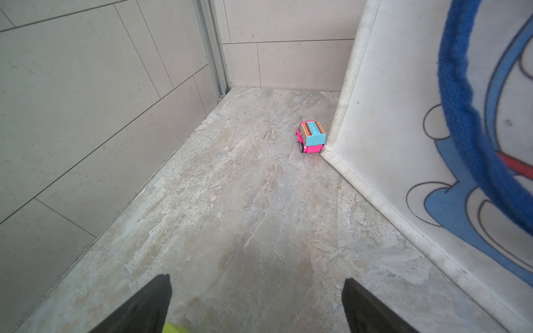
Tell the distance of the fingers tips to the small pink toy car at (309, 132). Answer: Approx. 17.8cm.
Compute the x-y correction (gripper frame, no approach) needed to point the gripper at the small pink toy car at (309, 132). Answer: 6.1cm right, 2.4cm up.
